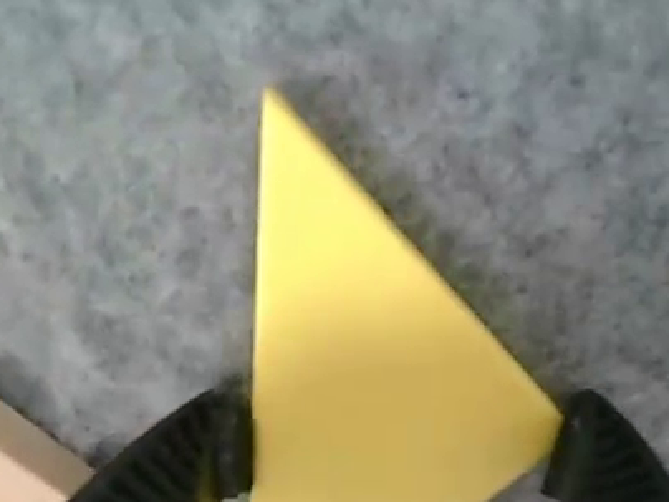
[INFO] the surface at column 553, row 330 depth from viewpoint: 11.6 centimeters.
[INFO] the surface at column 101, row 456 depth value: 12.1 centimeters.
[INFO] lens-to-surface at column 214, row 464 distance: 10.5 centimeters.
